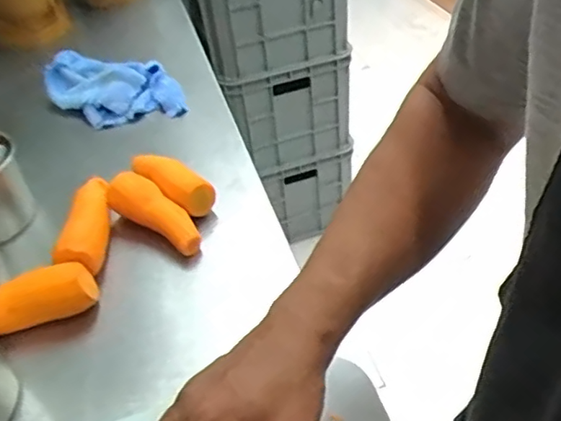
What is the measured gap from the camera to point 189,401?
1.056 feet

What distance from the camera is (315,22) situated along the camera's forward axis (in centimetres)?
126.5

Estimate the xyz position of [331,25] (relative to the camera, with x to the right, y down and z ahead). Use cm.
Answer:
(11.8, -42.8, 128.7)

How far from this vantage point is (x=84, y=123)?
778 millimetres

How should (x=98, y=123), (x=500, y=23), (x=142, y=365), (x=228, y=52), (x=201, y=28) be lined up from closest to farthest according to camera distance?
(x=500, y=23), (x=142, y=365), (x=98, y=123), (x=201, y=28), (x=228, y=52)

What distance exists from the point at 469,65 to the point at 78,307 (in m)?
0.389

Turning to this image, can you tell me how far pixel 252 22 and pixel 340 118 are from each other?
1.234ft

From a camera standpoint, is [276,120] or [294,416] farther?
[276,120]

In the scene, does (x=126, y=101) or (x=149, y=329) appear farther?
(x=126, y=101)

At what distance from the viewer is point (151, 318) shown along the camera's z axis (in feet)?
1.684

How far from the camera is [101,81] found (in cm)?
78.0

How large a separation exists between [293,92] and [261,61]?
13.3 cm

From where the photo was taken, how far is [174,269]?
0.553m

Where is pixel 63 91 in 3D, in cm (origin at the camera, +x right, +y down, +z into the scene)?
(-30.5, -16.6, 78.0)

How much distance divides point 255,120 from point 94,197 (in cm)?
80.3

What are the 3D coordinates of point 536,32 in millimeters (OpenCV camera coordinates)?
(114, -79, 248)

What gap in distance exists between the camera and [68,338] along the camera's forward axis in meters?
0.507

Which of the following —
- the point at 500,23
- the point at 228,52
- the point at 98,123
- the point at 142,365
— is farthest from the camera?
the point at 228,52

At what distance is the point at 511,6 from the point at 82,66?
26.67 inches

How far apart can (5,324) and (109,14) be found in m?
0.733

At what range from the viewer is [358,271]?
1.166 feet

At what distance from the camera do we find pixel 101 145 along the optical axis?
78.5 cm

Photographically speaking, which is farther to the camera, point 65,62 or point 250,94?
point 250,94
